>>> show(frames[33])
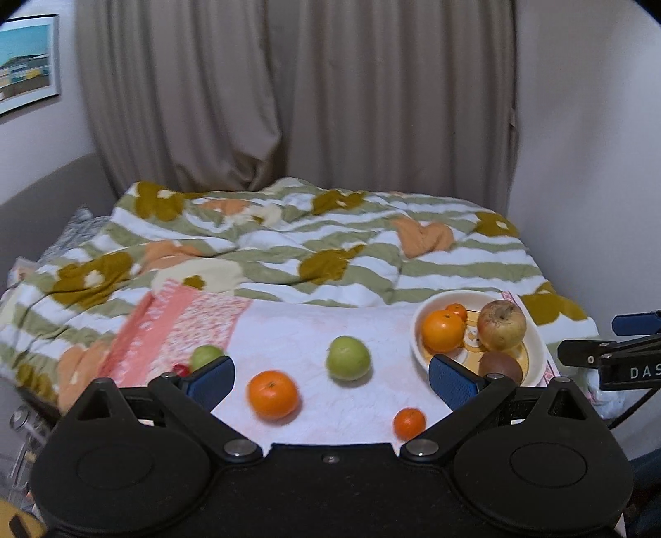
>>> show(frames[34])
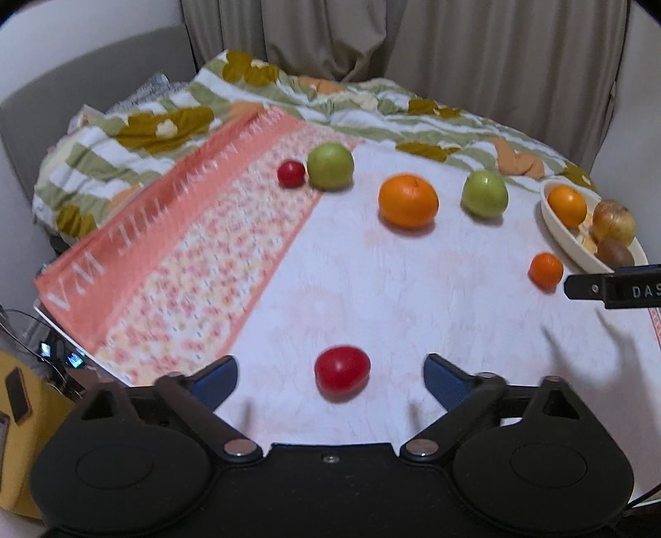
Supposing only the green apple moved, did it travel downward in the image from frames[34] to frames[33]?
yes

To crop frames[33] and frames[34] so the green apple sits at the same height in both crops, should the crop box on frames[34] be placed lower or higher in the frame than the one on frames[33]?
higher

